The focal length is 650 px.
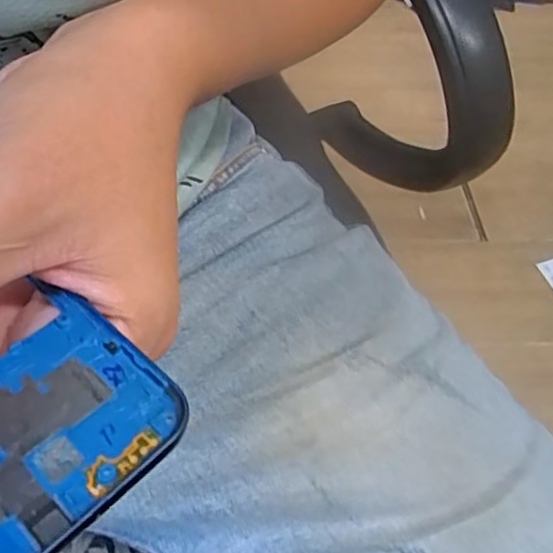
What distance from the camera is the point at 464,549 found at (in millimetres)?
358

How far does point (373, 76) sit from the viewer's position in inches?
54.46

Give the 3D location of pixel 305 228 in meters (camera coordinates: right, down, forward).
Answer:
(0.017, -0.032, 0.400)

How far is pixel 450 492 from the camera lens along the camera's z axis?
36.3 cm

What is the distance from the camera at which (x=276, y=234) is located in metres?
0.392

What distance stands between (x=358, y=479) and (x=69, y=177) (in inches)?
10.08

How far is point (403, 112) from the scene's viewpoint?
1370 millimetres

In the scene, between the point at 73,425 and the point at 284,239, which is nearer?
the point at 73,425

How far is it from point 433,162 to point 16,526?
0.410m

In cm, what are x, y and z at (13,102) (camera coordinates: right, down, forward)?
(-6.8, -4.5, 15.9)

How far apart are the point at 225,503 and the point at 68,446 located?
9.06 inches

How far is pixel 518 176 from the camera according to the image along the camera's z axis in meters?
1.264

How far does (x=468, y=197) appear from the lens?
4.000 feet

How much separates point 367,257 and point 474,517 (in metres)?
0.146

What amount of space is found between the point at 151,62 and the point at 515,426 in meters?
0.303

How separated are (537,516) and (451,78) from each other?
263 millimetres

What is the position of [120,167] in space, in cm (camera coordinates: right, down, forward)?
(-4.1, -2.9, 16.7)

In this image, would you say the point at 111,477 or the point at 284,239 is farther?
the point at 284,239

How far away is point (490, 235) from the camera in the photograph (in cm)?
117.8

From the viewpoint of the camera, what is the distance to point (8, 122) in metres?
0.156
